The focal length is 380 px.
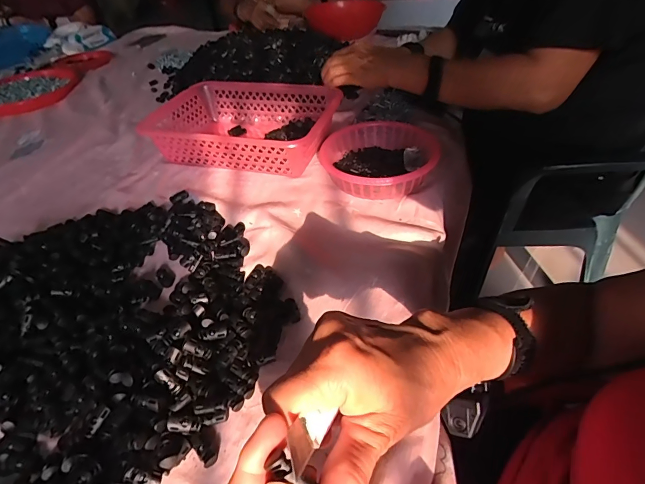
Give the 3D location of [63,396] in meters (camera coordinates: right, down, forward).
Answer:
(-0.236, 0.141, 0.348)

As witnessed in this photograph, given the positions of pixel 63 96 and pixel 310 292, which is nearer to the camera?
pixel 310 292

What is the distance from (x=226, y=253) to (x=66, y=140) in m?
0.515

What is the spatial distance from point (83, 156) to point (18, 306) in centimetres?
40.0

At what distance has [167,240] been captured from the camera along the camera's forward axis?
0.504 metres

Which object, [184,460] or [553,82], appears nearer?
[184,460]

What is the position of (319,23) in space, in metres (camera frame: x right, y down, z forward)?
(-0.010, -0.708, 1.239)

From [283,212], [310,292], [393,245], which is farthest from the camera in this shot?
[283,212]

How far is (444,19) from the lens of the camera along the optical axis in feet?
6.819

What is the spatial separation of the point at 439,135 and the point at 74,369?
613 mm

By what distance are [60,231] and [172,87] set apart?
1.781 feet

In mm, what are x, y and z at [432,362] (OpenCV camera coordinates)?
(65, 71, 226)

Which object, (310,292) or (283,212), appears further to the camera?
(283,212)

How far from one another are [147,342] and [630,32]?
0.746m

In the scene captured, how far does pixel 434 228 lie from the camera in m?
0.492

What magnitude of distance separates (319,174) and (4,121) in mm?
749

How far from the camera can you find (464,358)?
0.240 metres

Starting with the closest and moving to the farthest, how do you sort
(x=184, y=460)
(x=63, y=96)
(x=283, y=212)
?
(x=184, y=460) < (x=283, y=212) < (x=63, y=96)

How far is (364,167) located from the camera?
583mm

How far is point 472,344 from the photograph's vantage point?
25.0 cm

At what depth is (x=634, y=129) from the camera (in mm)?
631

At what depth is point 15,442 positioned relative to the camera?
325 mm

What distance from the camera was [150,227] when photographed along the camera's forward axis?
52.5 centimetres
